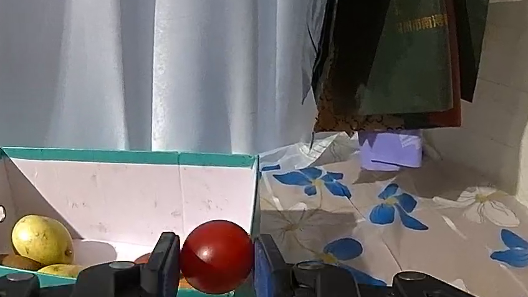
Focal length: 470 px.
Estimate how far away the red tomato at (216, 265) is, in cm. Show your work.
Real size: about 2.3 cm
Edge pixels: (216, 220), (216, 294)
Apparent size = 294 - 220 = 74 px
Depth = focal length * real size / apparent size = 470 * 2.3 / 74 = 14.6 cm
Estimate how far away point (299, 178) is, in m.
0.635
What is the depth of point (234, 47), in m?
0.613
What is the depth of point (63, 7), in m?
0.544
